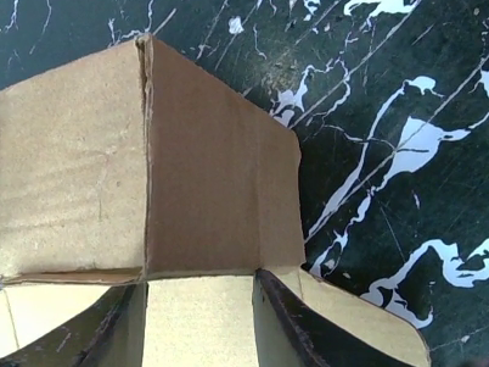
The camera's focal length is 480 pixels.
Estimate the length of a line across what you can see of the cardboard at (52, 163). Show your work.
Actual size ~ 5.2 cm
Opposite edges: (47, 72), (60, 280)
Size in the image = sqrt((60 - 47)**2 + (280 - 72)**2) = 208 px
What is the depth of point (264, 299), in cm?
12.1
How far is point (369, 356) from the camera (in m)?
0.080
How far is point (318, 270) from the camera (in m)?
0.182
